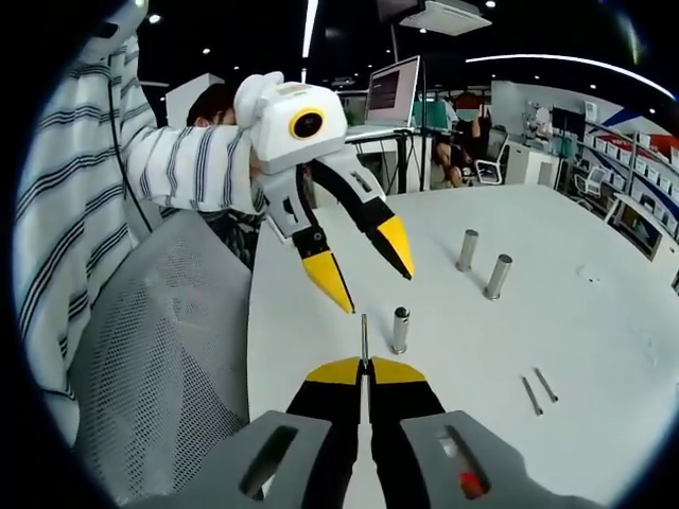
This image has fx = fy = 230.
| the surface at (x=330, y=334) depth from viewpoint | 10 in |
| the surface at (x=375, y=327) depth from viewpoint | 10 in |
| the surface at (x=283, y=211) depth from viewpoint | 6 in |
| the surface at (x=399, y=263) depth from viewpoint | 7 in |
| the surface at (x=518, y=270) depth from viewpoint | 12 in |
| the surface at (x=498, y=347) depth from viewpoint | 8 in |
